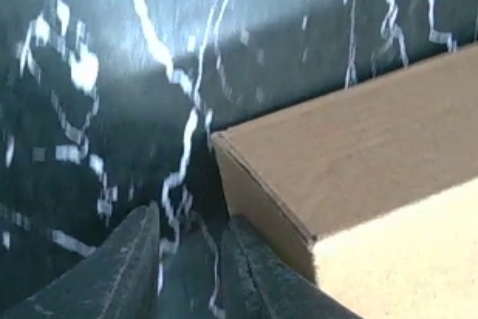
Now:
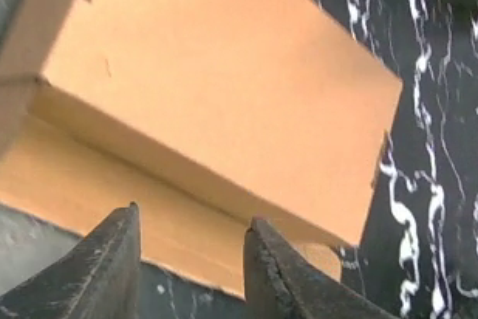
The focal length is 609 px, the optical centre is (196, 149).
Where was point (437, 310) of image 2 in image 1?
out of view
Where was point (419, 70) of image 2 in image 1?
out of view
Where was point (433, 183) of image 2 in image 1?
out of view
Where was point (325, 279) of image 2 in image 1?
on the gripper
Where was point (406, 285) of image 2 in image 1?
out of view
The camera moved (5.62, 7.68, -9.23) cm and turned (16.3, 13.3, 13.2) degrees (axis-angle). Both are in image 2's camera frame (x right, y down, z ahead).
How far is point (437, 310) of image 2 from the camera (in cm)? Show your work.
Same point in image 1: out of view, so can't triangulate
Depth ~ 44.6 cm
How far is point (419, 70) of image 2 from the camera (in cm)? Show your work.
Same point in image 1: out of view, so can't triangulate
Depth ~ 41.7 cm
